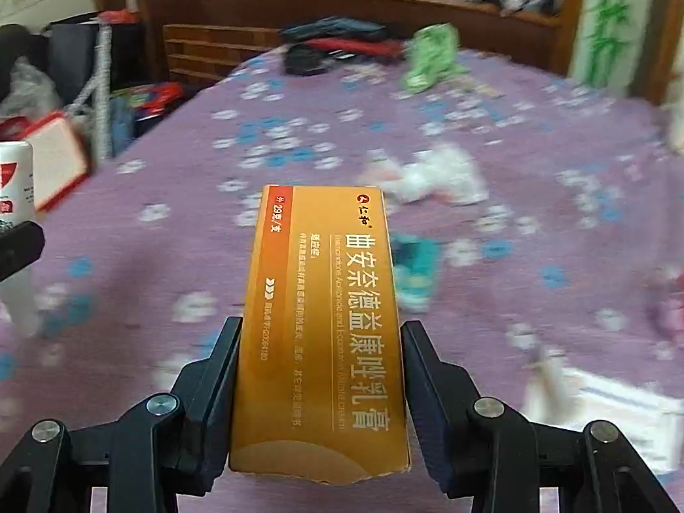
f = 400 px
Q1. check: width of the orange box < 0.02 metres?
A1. No.

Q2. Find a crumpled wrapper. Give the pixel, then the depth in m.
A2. (437,172), 0.31 metres

